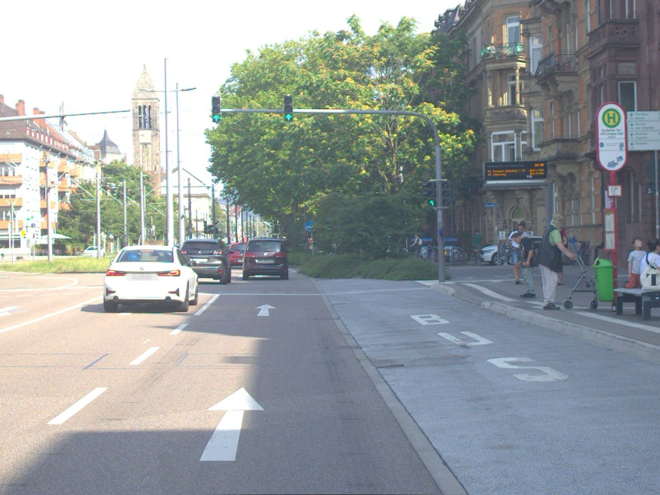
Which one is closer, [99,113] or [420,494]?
[420,494]

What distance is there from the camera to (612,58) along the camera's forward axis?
50.8 m

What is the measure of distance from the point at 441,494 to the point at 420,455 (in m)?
1.55

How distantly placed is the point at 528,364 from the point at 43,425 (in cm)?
648

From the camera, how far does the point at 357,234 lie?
182 feet

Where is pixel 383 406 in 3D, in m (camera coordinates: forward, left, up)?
(13.29, -0.51, -1.49)

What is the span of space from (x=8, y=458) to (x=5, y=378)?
21.1ft

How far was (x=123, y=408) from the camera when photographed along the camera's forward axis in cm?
1308

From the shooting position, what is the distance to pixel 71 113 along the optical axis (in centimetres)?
4406

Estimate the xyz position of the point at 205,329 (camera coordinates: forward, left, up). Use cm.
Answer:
(2486, 219, -143)

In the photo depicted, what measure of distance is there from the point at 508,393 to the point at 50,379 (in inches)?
207

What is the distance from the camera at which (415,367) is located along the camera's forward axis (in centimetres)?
1698

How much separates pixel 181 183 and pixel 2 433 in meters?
54.7

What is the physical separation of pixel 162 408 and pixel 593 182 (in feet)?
160

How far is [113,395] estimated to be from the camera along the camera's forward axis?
14316 mm

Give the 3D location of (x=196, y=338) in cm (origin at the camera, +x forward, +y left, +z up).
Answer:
(2278, 216, -145)

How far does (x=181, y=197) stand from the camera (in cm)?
6557

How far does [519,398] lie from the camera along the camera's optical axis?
13.3 m

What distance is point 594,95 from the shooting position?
2333 inches

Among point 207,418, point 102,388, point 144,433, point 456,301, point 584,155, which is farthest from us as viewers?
point 584,155

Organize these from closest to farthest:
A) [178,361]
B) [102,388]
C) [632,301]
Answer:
[102,388]
[178,361]
[632,301]

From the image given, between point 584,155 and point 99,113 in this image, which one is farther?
point 584,155

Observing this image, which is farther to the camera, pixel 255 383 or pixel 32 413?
pixel 255 383
